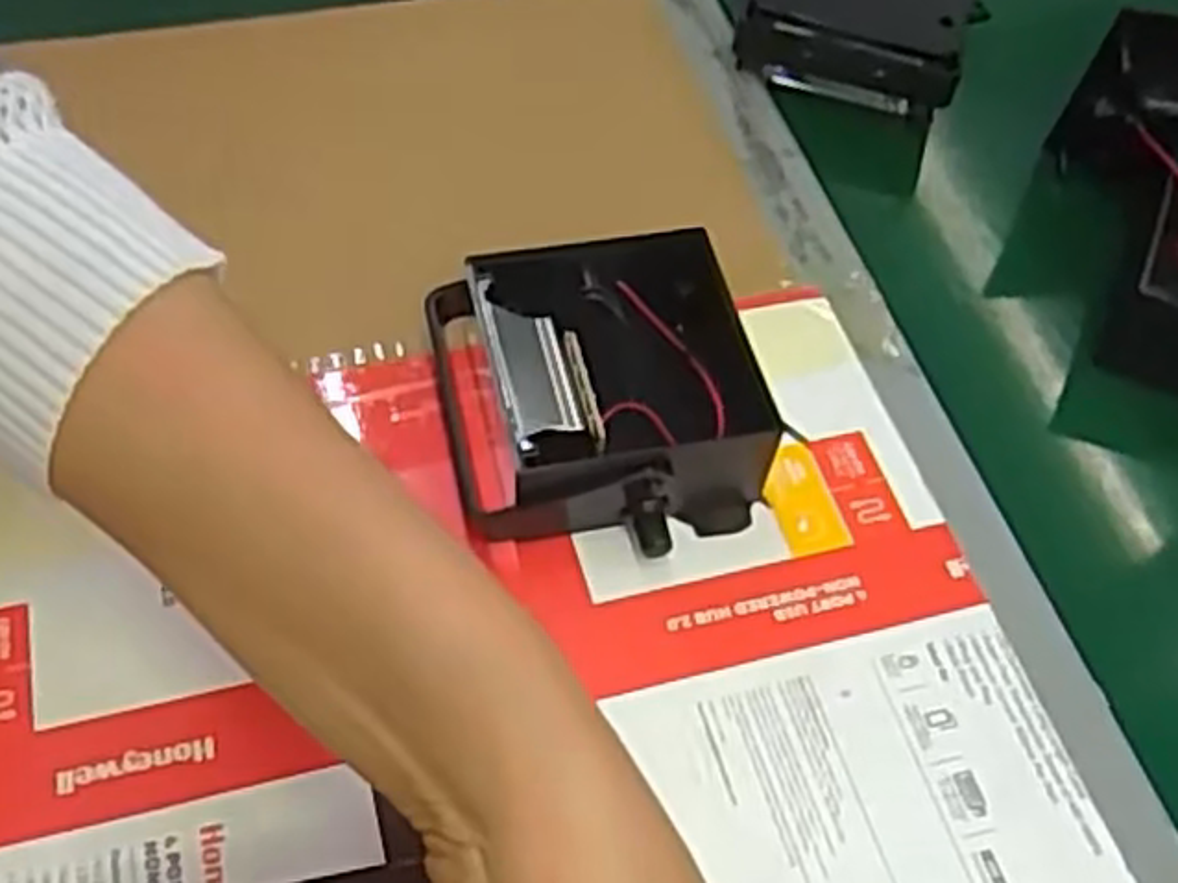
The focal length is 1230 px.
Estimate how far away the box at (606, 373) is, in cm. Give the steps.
Edge pixels: (444, 429), (789, 429)
Actual size ~ 10.9 cm
Size in pixels = 789 - 444 = 345 px
Distance from the camera = focal length * actual size / size in pixels = 1230 * 10.9 / 345 = 38.9 cm
